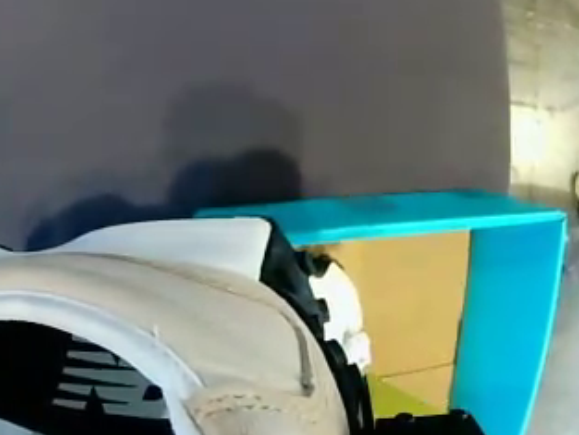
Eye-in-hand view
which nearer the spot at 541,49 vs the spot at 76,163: The spot at 76,163.
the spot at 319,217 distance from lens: 287 mm.
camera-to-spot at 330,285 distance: 331 mm.
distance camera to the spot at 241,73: 350 mm.
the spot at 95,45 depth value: 330 mm.
